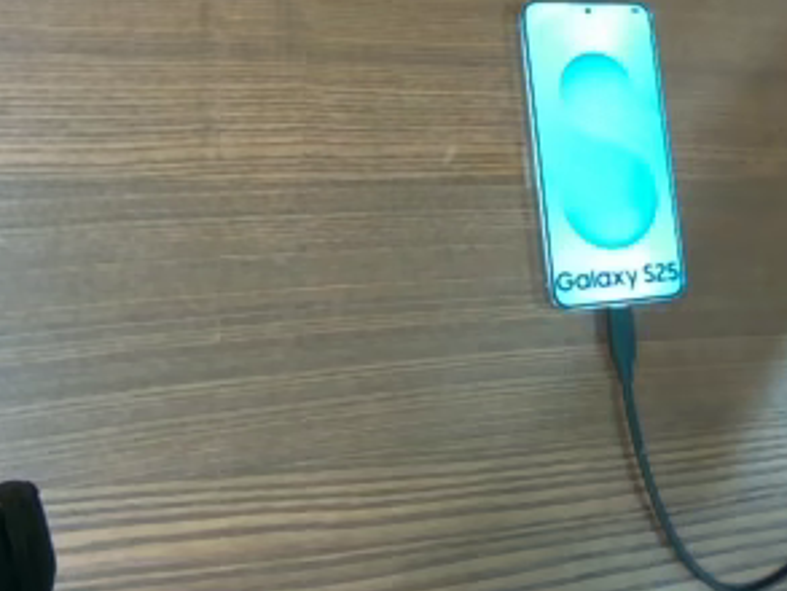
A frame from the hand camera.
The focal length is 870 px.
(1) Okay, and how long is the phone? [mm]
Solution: 146 millimetres end to end.
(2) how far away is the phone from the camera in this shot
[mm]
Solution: Close to 416 millimetres.
